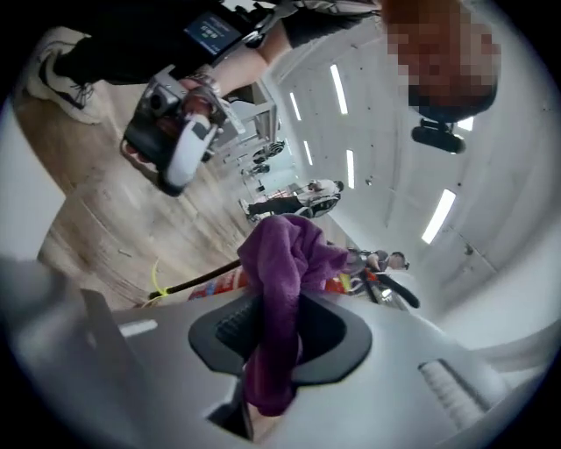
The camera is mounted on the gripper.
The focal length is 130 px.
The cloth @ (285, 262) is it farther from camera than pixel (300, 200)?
No

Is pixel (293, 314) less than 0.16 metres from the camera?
Yes

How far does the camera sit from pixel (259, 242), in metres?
0.106 metres

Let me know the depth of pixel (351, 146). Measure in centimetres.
382.1 centimetres

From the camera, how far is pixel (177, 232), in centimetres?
40.7 centimetres

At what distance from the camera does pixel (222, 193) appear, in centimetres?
103.2 centimetres

